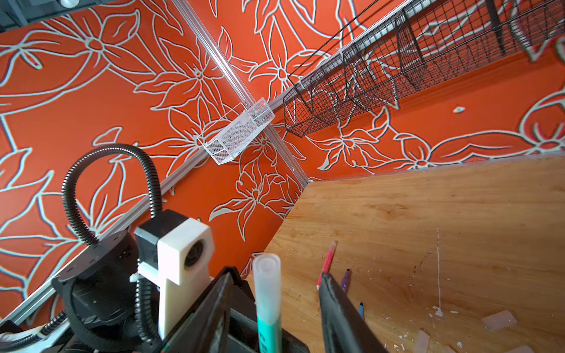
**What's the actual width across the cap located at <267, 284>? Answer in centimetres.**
approx. 1.5 centimetres

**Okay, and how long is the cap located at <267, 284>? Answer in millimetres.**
approx. 40 millimetres

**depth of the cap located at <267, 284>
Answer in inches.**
approx. 4.2 inches

